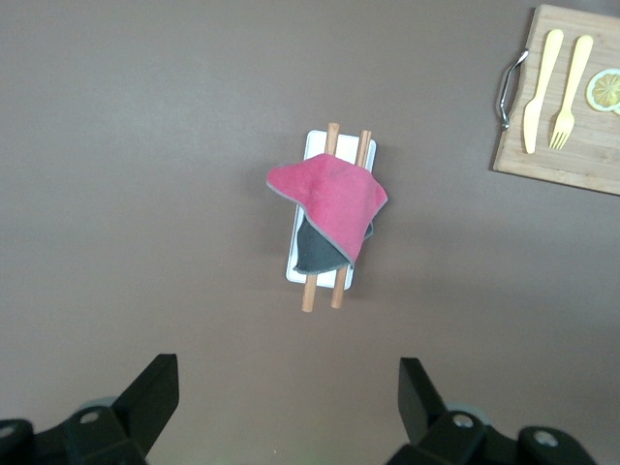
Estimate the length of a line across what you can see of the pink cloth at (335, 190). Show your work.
Physical size ~ 9.1 cm
Endpoints: (308, 220), (358, 166)
Apparent size = sqrt((358 - 308)**2 + (220 - 166)**2) = 74 px
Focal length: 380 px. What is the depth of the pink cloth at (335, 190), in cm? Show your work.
Depth = focal length * physical size / apparent size = 380 * 9.1 / 74 = 46.7 cm
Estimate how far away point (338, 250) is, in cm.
48.0
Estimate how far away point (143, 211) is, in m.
0.600
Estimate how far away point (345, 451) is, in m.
0.668
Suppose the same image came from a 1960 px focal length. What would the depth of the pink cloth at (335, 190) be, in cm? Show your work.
Depth = focal length * physical size / apparent size = 1960 * 9.1 / 74 = 241.0 cm
